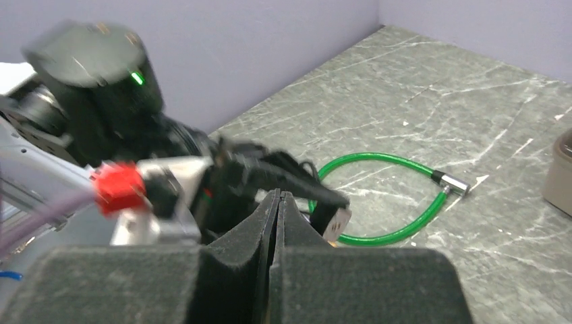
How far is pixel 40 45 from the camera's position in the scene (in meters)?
0.17

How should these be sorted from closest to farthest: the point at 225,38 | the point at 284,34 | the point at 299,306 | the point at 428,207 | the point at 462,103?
the point at 299,306
the point at 428,207
the point at 462,103
the point at 225,38
the point at 284,34

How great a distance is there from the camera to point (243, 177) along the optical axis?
187 mm

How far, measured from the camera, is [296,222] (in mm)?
99

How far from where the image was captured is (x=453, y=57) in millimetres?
686

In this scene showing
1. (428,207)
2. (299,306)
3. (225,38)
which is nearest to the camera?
(299,306)

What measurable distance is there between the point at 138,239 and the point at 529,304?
1.474 ft

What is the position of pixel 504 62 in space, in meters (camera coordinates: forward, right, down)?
(0.632, 0.465, -0.214)

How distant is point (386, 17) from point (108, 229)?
0.91m

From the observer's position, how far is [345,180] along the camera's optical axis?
21.55 inches

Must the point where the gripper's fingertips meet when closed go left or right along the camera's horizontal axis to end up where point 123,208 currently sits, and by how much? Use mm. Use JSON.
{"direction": "left", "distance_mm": 69}

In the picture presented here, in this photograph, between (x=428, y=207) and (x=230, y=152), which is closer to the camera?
(x=230, y=152)

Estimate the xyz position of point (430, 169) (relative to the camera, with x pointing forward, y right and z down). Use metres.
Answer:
(0.504, 0.240, 0.014)

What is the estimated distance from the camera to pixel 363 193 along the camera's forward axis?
51.8 cm

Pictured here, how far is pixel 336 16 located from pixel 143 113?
73.6cm

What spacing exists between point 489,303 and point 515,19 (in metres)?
0.54

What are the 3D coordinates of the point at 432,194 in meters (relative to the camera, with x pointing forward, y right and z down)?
(0.483, 0.233, 0.056)

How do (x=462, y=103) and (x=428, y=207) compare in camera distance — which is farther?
(x=462, y=103)

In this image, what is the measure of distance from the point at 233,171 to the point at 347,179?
1.285ft

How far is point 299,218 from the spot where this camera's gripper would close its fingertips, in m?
0.05

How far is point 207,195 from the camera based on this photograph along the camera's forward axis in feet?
0.61

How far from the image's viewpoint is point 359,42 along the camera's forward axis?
83.6 cm

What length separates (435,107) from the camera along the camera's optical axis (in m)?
0.60

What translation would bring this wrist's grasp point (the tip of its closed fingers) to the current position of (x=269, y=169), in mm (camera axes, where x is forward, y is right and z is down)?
(57, -10, -13)

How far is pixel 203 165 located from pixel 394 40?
769 mm

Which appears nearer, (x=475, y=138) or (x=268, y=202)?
(x=268, y=202)

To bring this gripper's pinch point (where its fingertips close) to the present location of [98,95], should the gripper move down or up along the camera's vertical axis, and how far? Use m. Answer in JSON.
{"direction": "up", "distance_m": 0.057}
